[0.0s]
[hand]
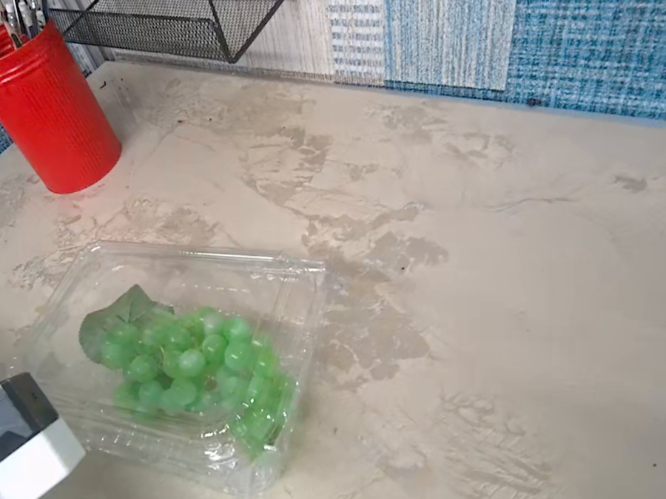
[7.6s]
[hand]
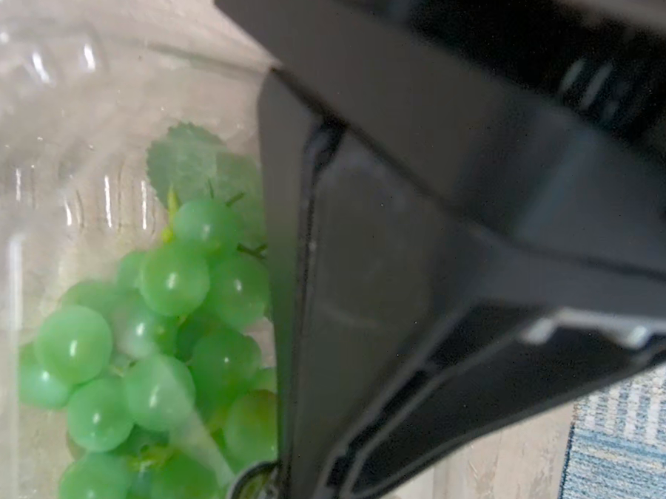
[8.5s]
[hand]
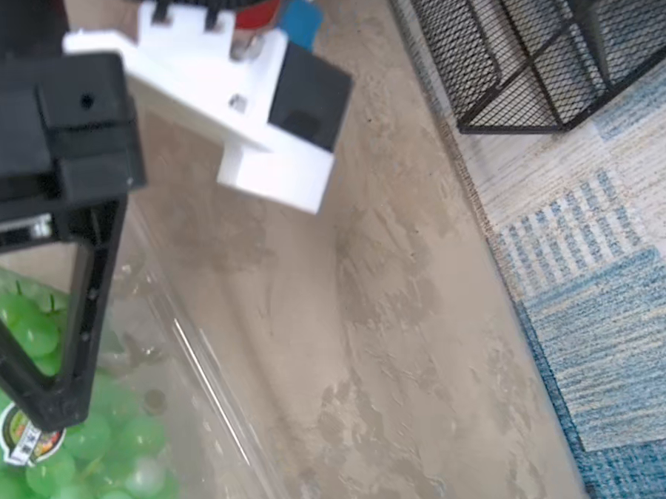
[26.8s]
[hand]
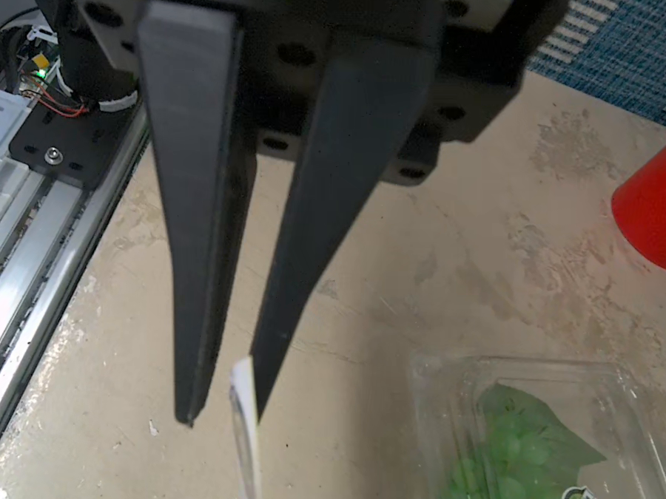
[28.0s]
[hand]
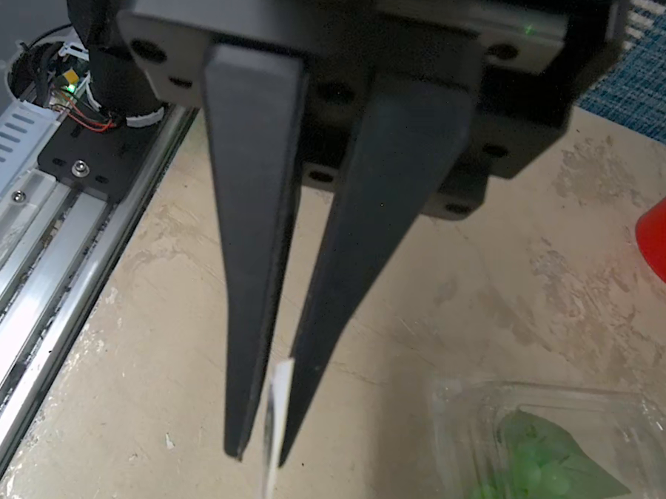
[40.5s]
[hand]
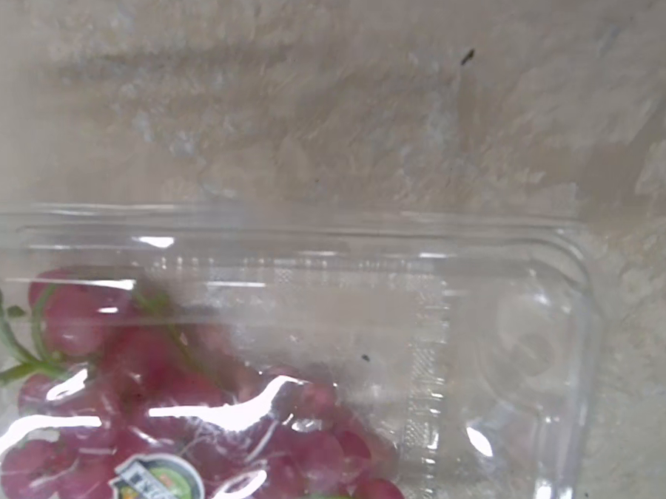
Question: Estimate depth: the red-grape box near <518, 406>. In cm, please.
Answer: 19.5 centimeters.

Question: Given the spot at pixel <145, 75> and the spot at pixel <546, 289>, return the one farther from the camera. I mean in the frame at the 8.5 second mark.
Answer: The spot at pixel <546, 289>.

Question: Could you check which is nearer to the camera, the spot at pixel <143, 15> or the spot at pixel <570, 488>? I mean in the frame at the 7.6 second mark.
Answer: The spot at pixel <143, 15>.

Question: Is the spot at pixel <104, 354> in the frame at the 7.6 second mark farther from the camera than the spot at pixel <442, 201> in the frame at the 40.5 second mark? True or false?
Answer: False.

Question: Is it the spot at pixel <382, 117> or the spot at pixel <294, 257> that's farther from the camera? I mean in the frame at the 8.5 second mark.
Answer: The spot at pixel <382, 117>.

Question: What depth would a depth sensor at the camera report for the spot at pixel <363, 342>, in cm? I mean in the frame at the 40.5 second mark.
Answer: 18.6 centimeters.

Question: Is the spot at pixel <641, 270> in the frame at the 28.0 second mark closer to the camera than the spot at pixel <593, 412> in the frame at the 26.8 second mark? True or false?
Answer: False.

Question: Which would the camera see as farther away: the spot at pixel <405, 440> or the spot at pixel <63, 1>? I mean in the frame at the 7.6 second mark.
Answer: The spot at pixel <63, 1>.

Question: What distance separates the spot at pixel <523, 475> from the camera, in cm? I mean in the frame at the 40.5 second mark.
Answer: 19.9 centimeters.

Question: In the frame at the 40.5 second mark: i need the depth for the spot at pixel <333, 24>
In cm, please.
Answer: 17.1 centimeters.

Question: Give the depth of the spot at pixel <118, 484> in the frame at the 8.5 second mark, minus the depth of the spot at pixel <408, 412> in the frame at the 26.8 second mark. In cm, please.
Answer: -17.5 centimeters.

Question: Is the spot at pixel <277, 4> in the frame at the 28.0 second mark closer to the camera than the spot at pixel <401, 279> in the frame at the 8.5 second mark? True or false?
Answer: True.

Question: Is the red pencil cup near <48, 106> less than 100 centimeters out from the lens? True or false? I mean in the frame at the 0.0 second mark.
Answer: True.

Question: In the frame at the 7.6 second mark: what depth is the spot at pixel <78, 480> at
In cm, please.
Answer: 12.6 centimeters.

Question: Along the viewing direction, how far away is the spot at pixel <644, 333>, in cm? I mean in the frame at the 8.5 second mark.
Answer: 42.6 centimeters.

